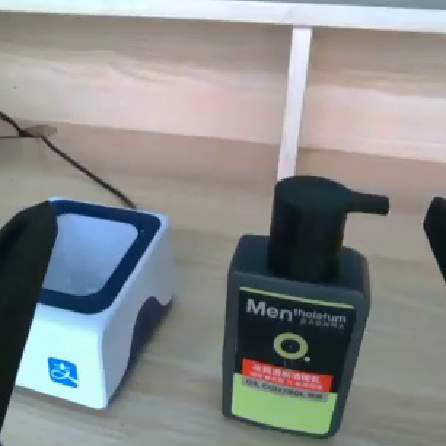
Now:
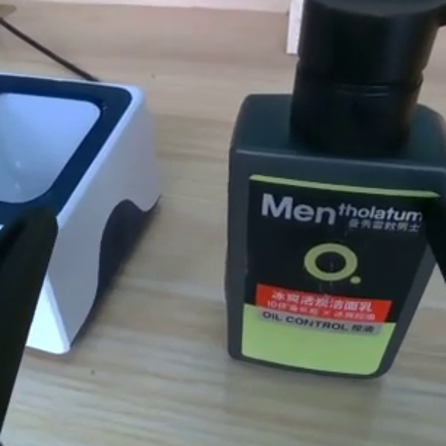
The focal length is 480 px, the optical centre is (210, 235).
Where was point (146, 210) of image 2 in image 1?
[164, 304]
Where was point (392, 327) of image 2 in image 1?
[335, 396]
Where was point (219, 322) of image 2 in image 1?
[217, 392]
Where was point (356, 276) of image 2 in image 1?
[307, 356]
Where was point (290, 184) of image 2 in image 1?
[265, 294]
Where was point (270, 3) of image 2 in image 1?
[265, 137]
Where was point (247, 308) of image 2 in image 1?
[235, 376]
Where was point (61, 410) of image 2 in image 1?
out of view
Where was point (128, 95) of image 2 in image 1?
[159, 221]
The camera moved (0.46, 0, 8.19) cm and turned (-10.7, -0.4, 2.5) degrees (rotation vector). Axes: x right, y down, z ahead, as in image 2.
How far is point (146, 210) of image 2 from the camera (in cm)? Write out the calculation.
In image 1: (164, 304)
Lens distortion: small
Corrected for the turn = (164, 304) rotated by (10.7, 0.4, -2.5) degrees = (169, 216)
Disparity in x = 169 − 146 = 23 px
Pixels from centre = 169 − 210 = -41 px
Depth = (focal length × move right − pixels from centre × move ahead) ÷ disparity = (480 × 0.46 − (-41) × 8.19) ÷ 23 = (220.8 − (-335.79)) ÷ 23 = 556.59 ÷ 23 = 24.2 cm
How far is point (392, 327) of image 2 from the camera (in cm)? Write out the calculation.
In image 1: (335, 396)
Lens distortion: small
Corrected for the turn = (335, 396) rotated by (10.7, 0.4, -2.5) degrees = (338, 296)
Disparity in x = 338 − 392 = -54 px
Pixels from centre = 338 − 210 = 128 px
Depth = (focal length × move right − pixels from centre × move ahead) ÷ disparity = (480 × 0.46 − 128 × 8.19) ÷ (-54) = (220.8 − 1048.32) ÷ (-54) = -827.52 ÷ (-54) = 15.3 cm
